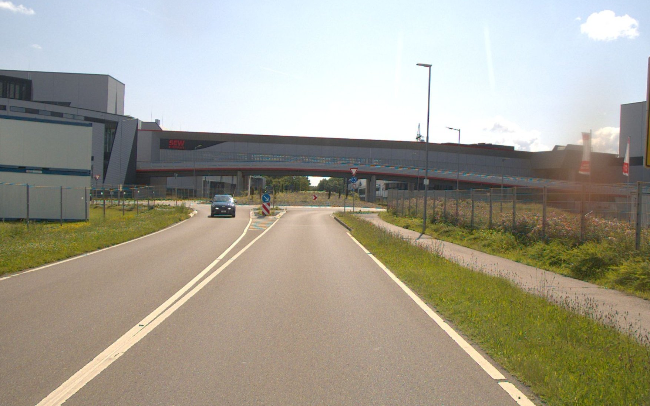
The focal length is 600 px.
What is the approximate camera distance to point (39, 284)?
10.1 meters

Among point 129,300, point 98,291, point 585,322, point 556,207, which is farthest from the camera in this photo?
point 556,207

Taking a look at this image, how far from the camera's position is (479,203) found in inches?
948

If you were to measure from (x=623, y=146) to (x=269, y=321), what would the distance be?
9583 mm

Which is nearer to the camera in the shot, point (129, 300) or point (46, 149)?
point (129, 300)

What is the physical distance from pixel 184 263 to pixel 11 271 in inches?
134

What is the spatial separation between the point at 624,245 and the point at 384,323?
7949mm

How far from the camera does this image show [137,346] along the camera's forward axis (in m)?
6.06

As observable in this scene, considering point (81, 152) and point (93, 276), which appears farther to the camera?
point (81, 152)

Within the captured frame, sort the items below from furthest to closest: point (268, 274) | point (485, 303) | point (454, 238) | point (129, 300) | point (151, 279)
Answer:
1. point (454, 238)
2. point (268, 274)
3. point (151, 279)
4. point (129, 300)
5. point (485, 303)

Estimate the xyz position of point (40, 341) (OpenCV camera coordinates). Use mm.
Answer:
(-2927, 1353, 6185)

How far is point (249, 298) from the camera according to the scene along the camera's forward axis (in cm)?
897

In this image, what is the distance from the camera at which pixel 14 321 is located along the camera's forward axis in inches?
284

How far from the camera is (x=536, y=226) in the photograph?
1814 cm

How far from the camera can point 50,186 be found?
1362 inches

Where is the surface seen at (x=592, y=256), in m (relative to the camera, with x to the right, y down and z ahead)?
(5.74, 1.09, 12.79)

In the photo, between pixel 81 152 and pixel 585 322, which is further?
pixel 81 152

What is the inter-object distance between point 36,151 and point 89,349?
31.9 meters

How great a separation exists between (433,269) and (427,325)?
460cm

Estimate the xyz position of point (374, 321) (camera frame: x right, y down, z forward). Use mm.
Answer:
(602, 1373, 7288)

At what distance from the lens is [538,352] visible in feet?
18.4

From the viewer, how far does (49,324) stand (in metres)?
7.06

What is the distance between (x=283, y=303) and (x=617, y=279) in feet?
22.6
